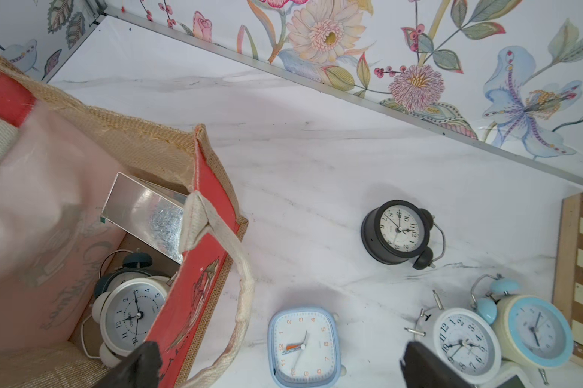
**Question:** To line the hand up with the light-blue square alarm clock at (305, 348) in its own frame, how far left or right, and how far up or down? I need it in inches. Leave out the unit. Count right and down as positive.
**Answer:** [1.2, 7.9]

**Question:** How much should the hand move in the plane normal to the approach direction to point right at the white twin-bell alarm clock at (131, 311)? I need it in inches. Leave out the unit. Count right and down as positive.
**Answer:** [-6.3, 4.7]

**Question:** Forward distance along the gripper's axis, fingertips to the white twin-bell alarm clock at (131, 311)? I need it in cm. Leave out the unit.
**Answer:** 13.4

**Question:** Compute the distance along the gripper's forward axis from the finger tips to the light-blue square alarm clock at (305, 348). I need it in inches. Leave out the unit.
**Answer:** 6.2

